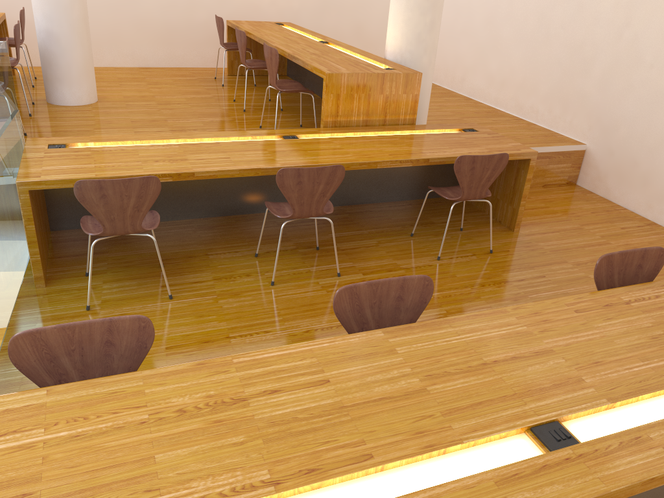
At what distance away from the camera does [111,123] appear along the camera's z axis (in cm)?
464

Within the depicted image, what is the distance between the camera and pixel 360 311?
2000 mm

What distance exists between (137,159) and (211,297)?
0.89m

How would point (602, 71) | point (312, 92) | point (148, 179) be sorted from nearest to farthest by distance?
1. point (148, 179)
2. point (312, 92)
3. point (602, 71)

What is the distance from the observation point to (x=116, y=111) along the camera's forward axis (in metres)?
4.98

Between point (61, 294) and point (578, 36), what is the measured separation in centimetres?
466

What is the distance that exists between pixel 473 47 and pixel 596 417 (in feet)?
18.5

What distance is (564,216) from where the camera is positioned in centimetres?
453

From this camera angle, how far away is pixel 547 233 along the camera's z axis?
166 inches

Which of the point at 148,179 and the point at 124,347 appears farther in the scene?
the point at 148,179

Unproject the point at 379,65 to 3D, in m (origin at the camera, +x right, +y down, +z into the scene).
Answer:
(0.37, -1.44, 4.52)

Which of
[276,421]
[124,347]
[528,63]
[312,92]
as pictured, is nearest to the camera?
[276,421]

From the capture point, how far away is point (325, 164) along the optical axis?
3.38 m

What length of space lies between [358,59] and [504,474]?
3.82m

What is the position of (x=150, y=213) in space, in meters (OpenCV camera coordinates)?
(-0.98, -0.19, 3.10)

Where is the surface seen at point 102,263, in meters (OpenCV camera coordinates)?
(-1.34, 0.09, 3.36)

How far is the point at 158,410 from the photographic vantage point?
149 centimetres

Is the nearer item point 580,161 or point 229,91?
point 580,161

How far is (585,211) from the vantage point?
184 inches

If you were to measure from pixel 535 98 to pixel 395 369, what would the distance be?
4.72 meters

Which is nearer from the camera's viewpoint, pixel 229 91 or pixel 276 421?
pixel 276 421

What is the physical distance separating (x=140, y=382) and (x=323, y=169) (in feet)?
5.73

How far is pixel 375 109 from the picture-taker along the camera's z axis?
4211 mm
